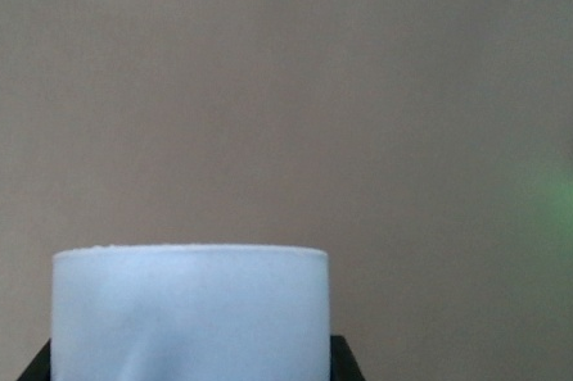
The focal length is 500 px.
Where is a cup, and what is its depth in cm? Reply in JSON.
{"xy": [189, 349], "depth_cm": 9.9}
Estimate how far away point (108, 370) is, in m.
0.10
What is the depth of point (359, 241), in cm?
51.9
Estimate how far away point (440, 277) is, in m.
0.53
